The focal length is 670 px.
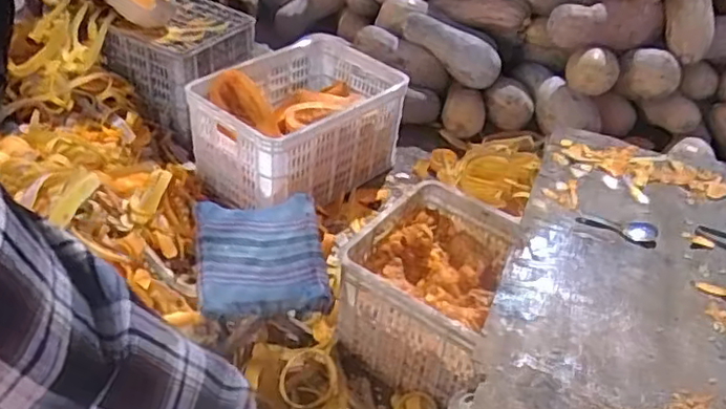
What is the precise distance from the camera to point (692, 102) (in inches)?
87.06

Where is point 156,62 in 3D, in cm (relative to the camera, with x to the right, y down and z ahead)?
(-56.2, -38.8, 181.4)

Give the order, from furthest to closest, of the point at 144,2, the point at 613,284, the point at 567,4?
the point at 567,4
the point at 144,2
the point at 613,284

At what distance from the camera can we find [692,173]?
159.3 cm

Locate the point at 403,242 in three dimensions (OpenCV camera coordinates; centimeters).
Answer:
(8.7, 8.3, 143.7)

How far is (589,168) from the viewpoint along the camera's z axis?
61.46 inches

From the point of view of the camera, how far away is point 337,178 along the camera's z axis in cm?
180.1

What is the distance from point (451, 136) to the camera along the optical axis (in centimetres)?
214.2

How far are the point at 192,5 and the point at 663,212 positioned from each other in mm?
1406

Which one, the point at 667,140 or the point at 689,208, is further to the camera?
the point at 667,140

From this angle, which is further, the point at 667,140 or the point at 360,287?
the point at 667,140

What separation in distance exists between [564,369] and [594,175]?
601 mm

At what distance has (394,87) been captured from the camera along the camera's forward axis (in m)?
1.803

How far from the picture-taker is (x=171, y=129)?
1.913 metres

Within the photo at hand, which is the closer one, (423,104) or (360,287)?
(360,287)

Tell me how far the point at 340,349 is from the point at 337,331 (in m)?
0.038

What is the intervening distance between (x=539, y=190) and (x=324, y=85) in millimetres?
806

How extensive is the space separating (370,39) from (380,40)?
0.054 metres

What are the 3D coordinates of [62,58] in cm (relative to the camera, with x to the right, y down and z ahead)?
(-82.9, -40.3, 183.4)

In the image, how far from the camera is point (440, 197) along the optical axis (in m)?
1.506

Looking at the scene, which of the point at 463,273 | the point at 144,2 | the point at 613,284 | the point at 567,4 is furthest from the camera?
the point at 567,4

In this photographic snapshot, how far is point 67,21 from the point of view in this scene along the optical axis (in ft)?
6.189

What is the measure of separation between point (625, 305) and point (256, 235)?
70.4 centimetres
